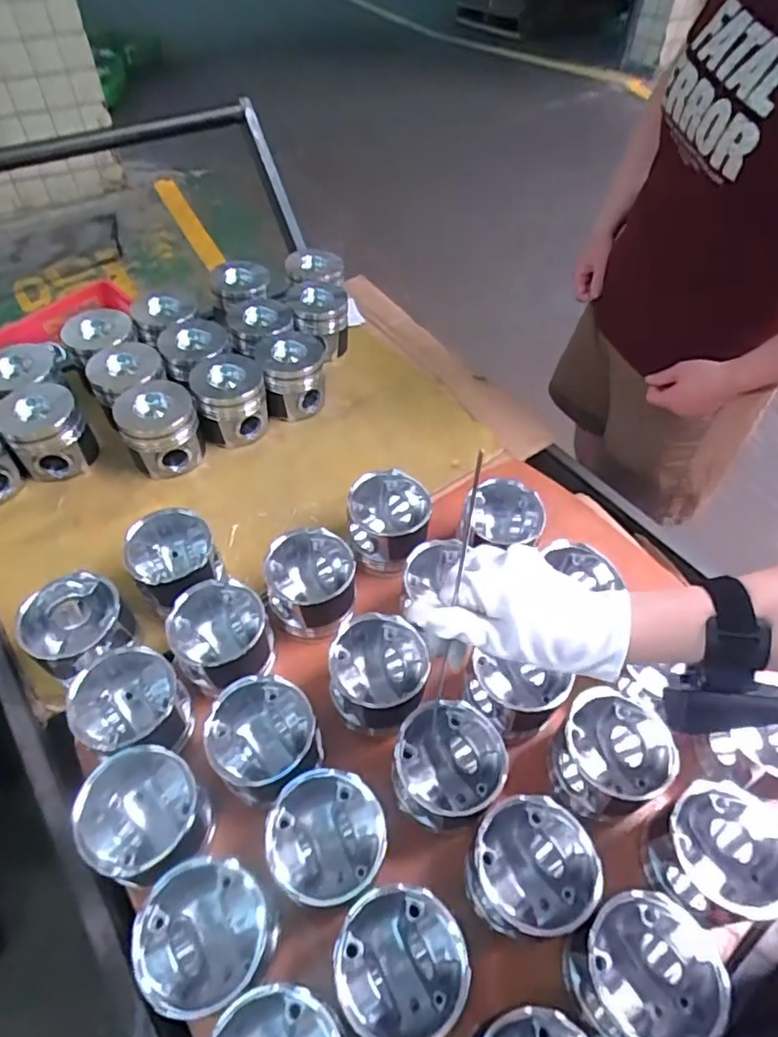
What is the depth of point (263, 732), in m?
0.51
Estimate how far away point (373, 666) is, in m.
0.56
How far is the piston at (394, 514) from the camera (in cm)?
71.2
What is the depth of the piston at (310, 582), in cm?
65.8
